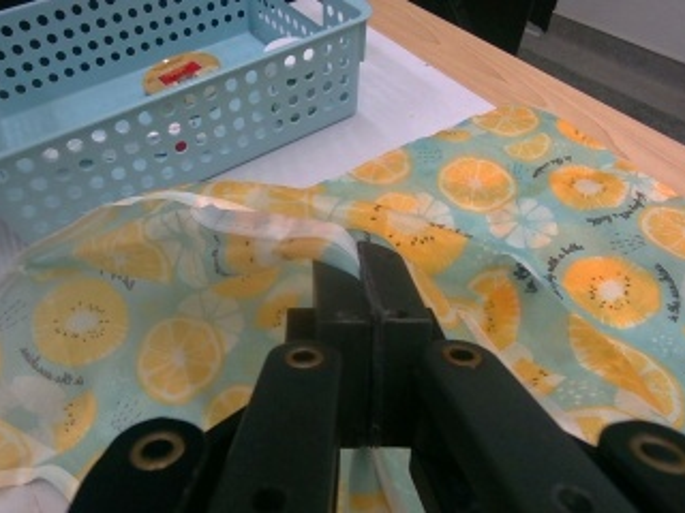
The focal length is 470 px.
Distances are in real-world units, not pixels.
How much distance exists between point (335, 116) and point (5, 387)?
0.29 metres

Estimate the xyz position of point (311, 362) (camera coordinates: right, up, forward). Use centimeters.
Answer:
(-0.5, -1.6, 7.2)

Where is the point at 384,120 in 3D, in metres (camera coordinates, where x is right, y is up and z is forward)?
(0.033, 0.111, 0.382)

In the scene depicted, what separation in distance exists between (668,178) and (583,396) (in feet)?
0.71

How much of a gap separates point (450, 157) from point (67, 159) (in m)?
0.25

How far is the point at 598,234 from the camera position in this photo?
29.2 centimetres

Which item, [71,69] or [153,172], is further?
[71,69]

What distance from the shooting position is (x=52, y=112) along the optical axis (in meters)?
0.41

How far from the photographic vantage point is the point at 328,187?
0.33m

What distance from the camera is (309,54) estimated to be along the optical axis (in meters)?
0.32

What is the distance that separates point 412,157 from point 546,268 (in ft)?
0.40

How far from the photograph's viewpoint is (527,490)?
4.8cm

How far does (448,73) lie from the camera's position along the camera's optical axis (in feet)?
1.49

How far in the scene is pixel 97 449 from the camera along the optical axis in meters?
0.22

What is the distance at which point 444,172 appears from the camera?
0.33 meters

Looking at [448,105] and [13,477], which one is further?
[448,105]

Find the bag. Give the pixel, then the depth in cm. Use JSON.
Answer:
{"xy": [553, 214], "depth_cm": 30.5}

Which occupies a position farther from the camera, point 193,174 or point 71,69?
point 71,69
